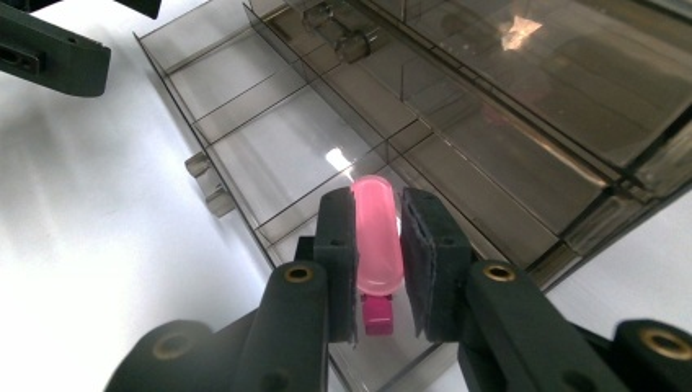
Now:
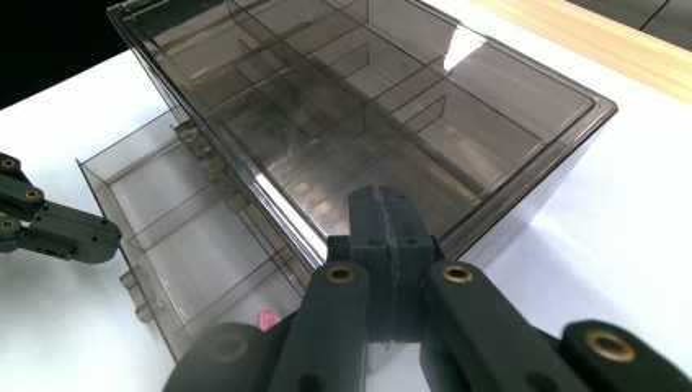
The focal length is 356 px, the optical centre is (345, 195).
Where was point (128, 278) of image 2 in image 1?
[196, 164]
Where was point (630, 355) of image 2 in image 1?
on the gripper
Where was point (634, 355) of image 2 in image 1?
on the gripper
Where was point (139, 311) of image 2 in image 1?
[211, 200]
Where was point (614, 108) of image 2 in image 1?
out of view
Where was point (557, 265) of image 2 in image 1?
out of view
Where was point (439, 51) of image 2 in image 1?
out of view
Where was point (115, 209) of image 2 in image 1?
[175, 97]
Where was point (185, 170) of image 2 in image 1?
[259, 59]
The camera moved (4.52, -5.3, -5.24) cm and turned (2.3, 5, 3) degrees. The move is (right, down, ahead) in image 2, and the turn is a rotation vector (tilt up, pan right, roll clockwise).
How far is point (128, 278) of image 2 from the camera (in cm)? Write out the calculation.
Match in image 1: (196, 164)
Lens distortion: small
With the camera's turn undone = (196, 164) rotated by (-2.3, -5, -3) degrees = (157, 186)
Shift in y = 186 - 278 = -92 px
Pixels from centre = 186 - 195 = -9 px
Depth = (focal length * move down - pixels from centre * move ahead) / shift = (356 * (-5.3) - (-9) * (-5.24)) / (-92) = (-1886.8 - 47.16) / (-92) = -1933.96 / (-92) = 21.0 cm
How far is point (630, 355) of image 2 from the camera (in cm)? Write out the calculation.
Match in image 1: it moves with the camera, so can't triangulate
Depth by eye ~ 5.0 cm
